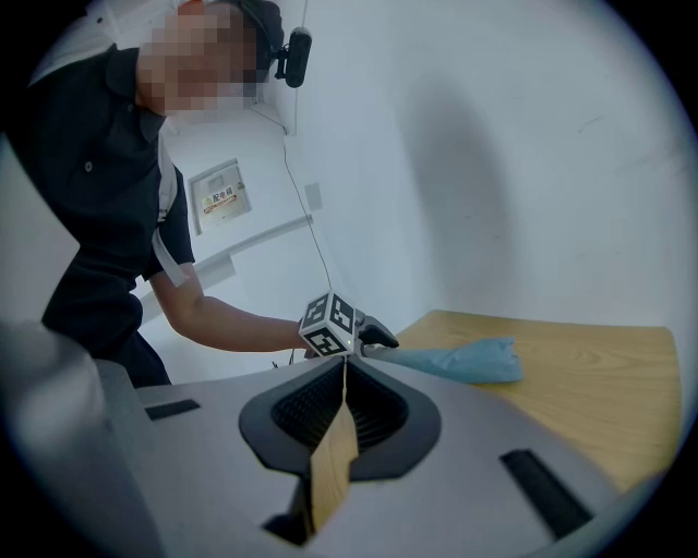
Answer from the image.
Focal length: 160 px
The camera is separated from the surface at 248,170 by 1.022 m.
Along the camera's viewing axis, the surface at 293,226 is 1.103 m out.
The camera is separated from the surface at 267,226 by 1.028 m.
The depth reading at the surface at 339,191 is 0.778 m.
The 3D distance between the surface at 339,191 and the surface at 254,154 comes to 0.936 m.
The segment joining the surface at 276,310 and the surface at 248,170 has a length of 1.082 m.
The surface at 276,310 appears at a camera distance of 1.061 m.
